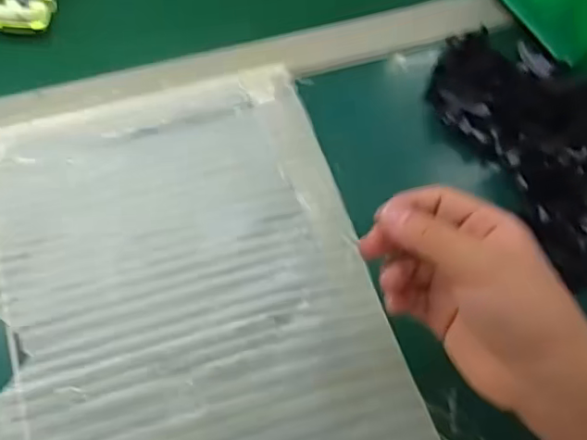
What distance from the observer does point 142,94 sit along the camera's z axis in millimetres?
405

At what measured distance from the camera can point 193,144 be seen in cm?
39.8

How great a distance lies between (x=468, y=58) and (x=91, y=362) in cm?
36.1

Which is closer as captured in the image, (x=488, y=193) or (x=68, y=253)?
(x=68, y=253)

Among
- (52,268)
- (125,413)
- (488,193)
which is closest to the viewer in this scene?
(125,413)

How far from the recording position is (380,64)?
462mm

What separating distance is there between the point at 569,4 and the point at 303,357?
33.8cm

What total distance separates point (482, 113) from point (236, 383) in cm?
26.3

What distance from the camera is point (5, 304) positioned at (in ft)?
1.06

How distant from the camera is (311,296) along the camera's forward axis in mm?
356

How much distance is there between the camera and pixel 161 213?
0.37m

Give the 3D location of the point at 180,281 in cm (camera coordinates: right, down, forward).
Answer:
(-7.5, 4.0, 35.0)

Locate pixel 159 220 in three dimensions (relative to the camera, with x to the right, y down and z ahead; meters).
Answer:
(-0.093, 0.000, 0.368)

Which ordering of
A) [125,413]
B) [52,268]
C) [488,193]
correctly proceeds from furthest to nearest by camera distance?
[488,193]
[52,268]
[125,413]

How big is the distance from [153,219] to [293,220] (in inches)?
3.80

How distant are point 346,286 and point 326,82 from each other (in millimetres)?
180

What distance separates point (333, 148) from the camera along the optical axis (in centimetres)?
44.5

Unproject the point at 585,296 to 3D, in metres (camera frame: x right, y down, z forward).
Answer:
(0.194, 0.052, 0.396)

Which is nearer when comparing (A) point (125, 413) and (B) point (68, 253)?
(A) point (125, 413)

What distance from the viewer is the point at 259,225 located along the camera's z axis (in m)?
0.38

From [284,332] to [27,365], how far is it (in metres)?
0.16

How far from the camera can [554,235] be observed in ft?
1.31

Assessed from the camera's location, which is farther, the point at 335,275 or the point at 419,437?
the point at 335,275
